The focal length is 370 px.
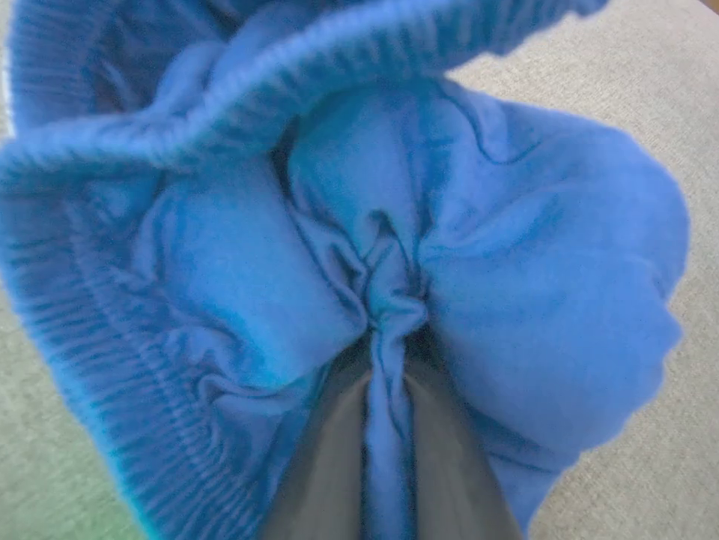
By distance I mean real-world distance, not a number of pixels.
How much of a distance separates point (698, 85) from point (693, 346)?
0.196 metres

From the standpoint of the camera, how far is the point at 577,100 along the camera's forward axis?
179 mm

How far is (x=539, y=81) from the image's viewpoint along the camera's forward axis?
181 mm

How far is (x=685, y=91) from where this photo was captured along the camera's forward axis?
20.7cm

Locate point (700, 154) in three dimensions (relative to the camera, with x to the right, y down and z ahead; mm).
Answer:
(192, -66, 183)

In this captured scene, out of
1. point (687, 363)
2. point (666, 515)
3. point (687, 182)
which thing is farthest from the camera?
point (687, 182)

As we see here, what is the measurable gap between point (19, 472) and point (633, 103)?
11.32 inches

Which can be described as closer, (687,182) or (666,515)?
(666,515)

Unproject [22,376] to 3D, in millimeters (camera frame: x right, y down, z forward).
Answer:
(-80, 25, 92)

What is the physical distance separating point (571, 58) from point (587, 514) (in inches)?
8.84

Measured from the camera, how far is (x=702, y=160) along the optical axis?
18.2 centimetres

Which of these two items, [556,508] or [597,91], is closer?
[556,508]

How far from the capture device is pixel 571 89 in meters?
0.183

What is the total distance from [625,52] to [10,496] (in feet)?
1.089

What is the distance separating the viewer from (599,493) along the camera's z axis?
10.3 cm

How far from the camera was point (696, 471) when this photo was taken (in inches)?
4.37

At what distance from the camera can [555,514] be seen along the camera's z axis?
0.098 metres

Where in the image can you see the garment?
(524, 263)
